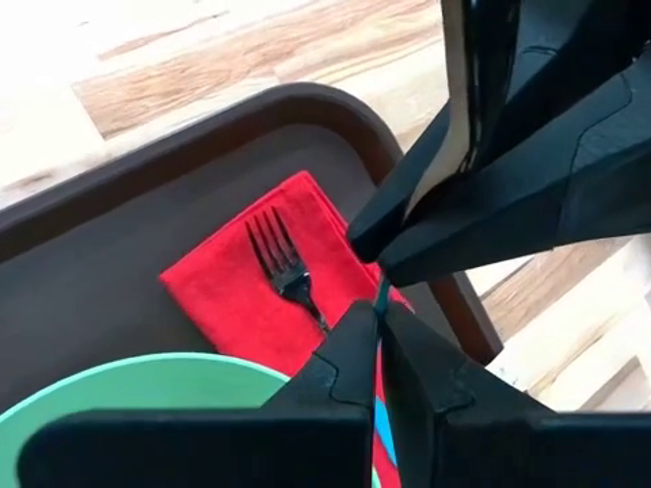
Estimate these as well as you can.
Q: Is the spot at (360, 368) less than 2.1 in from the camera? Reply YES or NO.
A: NO
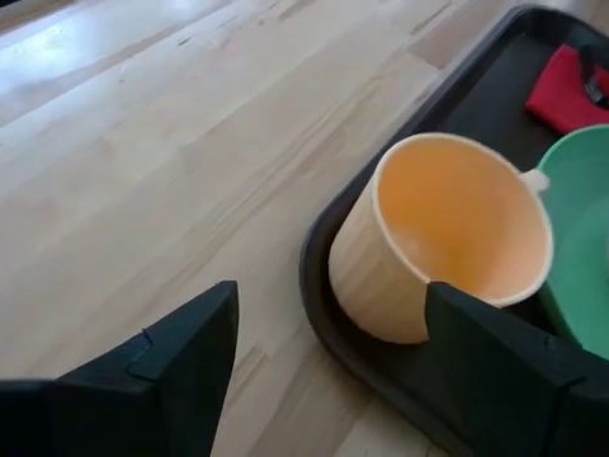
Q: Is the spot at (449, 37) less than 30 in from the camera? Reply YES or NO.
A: YES
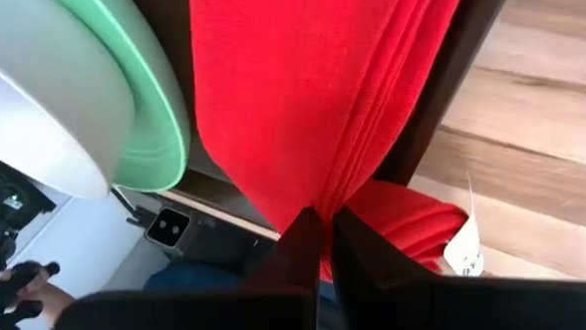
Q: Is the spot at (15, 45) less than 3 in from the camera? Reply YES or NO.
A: NO
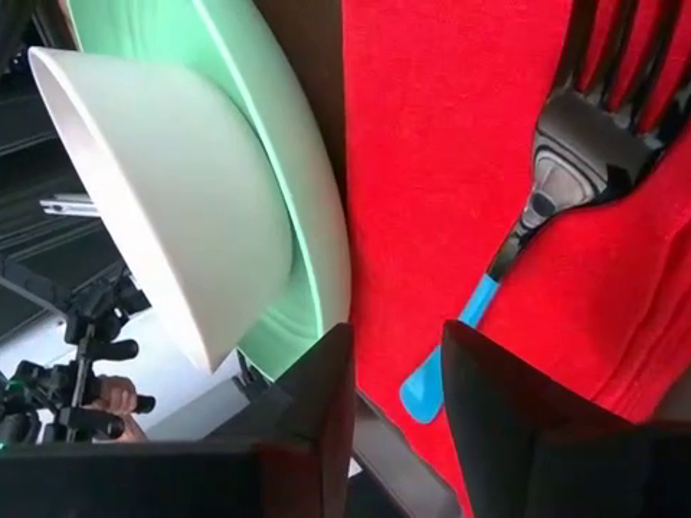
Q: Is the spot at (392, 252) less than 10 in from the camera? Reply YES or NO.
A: YES
